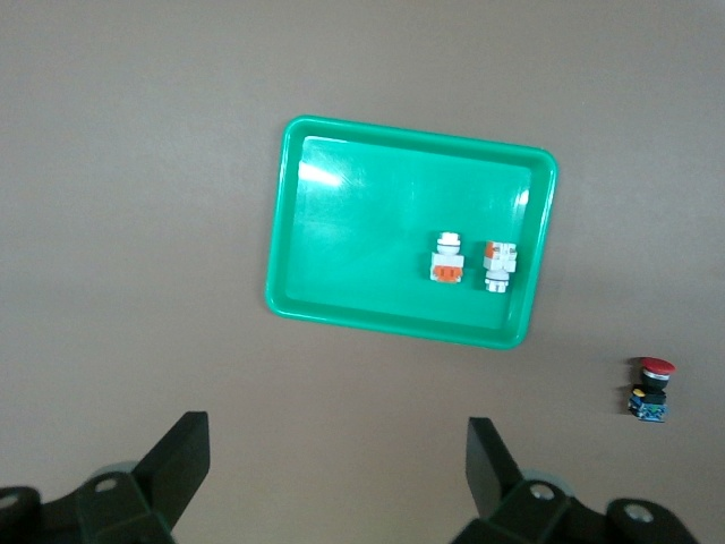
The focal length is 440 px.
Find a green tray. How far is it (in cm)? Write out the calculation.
Position in the image: (368, 195)
Edges: (275, 214), (541, 252)
Apparent size = √((541 - 275)² + (252 - 214)²) = 269 px
Real size ≈ 33.4 cm
Distance from the camera = focal length · real size / apparent size = 440 · 33.4 / 269 = 54.6 cm
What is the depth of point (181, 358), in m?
0.60
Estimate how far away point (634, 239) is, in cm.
56.1
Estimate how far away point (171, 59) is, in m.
0.55
